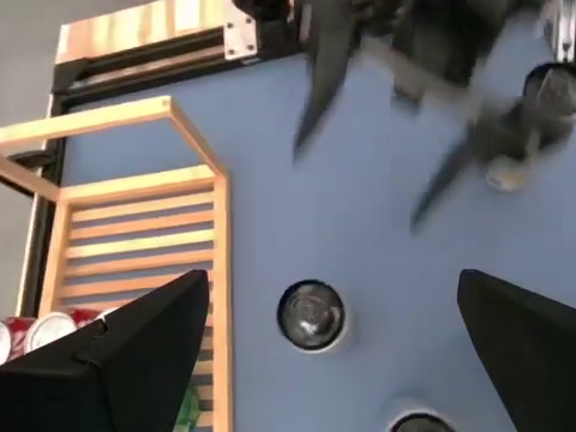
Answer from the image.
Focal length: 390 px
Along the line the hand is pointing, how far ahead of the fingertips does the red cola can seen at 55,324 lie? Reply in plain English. Projected onto the approach axis, the distance from the fingertips to the red cola can seen at 55,324 comes to 211mm.
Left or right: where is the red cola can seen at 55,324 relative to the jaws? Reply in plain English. The lateral correction needed for the red cola can seen at 55,324 is to the left.
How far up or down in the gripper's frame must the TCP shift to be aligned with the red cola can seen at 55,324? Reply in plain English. The up/down move of the end effector in its own frame that lines it up with the red cola can seen at 55,324 is 162mm down.
